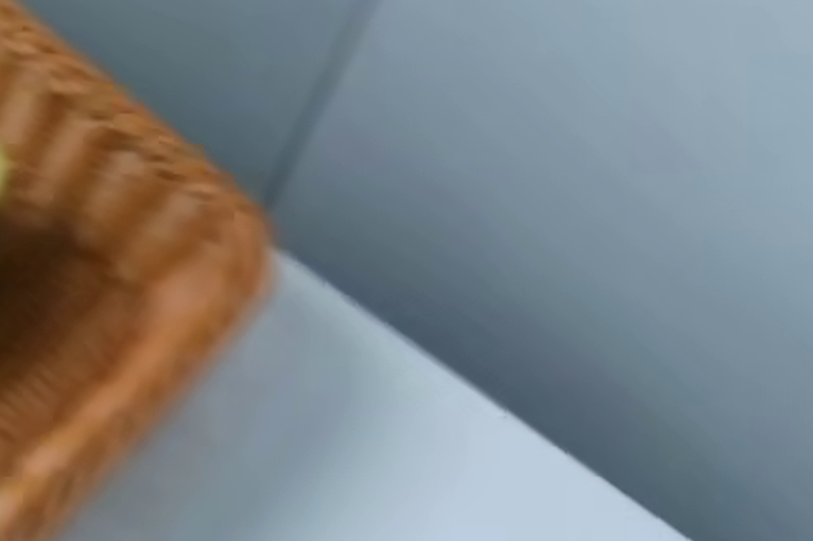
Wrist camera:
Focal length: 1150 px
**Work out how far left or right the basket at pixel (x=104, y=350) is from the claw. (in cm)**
left by 10.7 cm

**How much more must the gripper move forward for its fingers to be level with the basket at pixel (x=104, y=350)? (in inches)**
around 11.8 in

